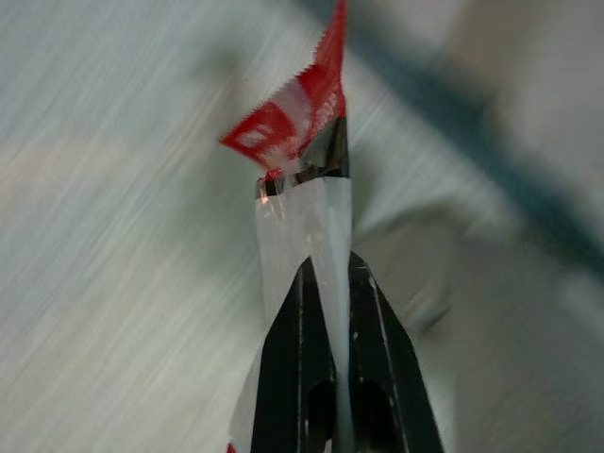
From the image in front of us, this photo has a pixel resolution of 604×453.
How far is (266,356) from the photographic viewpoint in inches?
2.87

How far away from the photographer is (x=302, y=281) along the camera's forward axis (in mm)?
84

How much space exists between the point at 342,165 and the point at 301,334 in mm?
37

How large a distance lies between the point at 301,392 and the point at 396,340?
0.02 m

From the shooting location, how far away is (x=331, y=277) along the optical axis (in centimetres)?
8.0

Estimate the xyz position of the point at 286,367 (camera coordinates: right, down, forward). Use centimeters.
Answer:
(-0.3, 2.6, 7.0)

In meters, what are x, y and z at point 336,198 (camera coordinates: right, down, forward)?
(0.007, -0.006, 0.084)

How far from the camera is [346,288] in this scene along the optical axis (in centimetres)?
7.8

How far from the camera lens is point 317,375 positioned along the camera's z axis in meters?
0.07

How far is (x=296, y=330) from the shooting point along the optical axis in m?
0.08

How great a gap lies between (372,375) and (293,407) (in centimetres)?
1.4

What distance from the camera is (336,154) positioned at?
0.280 feet

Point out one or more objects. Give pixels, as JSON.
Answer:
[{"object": "red-and-white wrapper", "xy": [296, 150]}]

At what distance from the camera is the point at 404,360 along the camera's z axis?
0.07 metres
